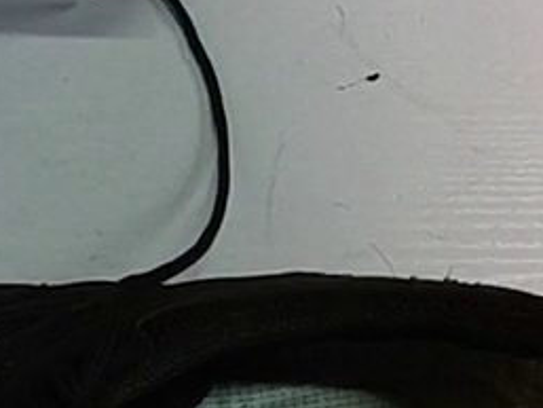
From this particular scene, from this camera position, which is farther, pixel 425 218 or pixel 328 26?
pixel 328 26

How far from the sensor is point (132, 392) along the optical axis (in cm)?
12.3

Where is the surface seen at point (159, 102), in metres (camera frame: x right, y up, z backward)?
(-0.043, 0.039, -0.271)

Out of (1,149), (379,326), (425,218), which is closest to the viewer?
(379,326)

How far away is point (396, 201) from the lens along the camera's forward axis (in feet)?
0.811

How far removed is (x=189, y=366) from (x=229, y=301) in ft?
0.054

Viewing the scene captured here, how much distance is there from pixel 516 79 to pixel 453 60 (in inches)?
1.01

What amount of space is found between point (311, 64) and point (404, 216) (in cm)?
7.0

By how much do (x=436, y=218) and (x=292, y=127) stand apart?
0.062 m

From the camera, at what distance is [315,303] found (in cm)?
14.4

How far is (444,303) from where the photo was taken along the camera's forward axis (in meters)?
0.141

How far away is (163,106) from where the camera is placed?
0.270m

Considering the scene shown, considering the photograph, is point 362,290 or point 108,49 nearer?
point 362,290

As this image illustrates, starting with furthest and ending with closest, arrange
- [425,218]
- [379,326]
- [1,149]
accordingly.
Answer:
[1,149]
[425,218]
[379,326]

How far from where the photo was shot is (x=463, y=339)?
13.7 cm

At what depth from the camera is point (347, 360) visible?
0.569 feet

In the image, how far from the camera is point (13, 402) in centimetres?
12.5

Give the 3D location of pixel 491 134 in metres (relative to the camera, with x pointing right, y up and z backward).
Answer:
(0.081, 0.023, -0.255)

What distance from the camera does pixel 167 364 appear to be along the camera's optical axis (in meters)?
0.127

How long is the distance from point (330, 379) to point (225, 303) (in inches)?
1.89

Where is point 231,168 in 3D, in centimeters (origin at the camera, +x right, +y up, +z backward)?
(-1.4, 1.3, -25.7)

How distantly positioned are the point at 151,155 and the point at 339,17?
0.093 m
